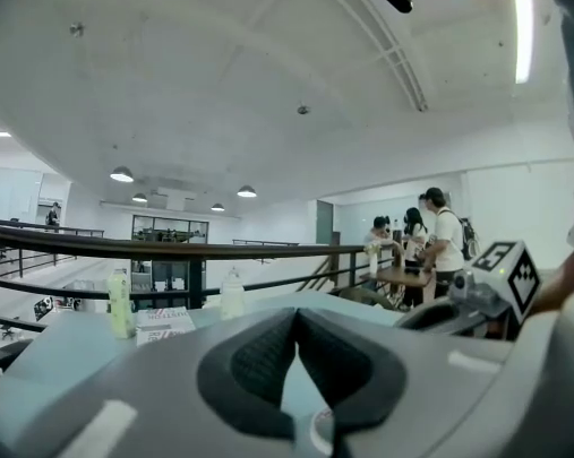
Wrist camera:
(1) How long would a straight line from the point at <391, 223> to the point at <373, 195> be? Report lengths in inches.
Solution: 38.6
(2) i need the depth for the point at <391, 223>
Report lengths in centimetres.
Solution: 445.1
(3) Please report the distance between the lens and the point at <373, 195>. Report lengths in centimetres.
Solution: 459.3
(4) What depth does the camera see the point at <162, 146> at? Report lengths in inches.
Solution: 155.3
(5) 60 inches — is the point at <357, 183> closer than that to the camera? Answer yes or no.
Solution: No
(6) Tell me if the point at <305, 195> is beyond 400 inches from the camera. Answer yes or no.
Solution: No
